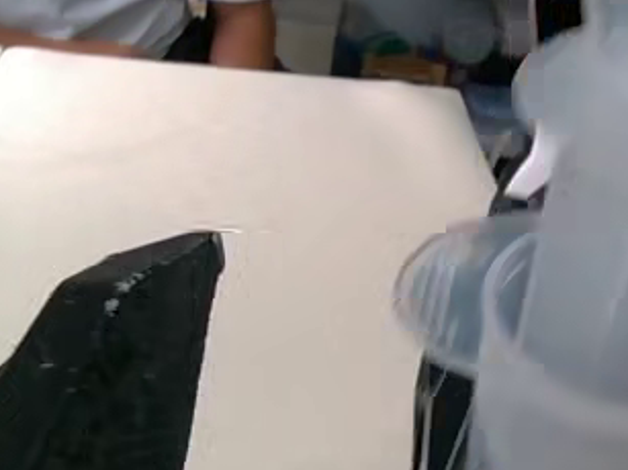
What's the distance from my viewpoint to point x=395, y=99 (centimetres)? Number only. 69.3
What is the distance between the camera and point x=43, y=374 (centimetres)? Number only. 6.8
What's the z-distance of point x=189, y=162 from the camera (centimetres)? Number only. 56.2
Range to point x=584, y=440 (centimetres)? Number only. 10.2
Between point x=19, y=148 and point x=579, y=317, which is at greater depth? point x=19, y=148
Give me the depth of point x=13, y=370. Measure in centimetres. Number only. 7.0
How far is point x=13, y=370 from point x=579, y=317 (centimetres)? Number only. 6.4
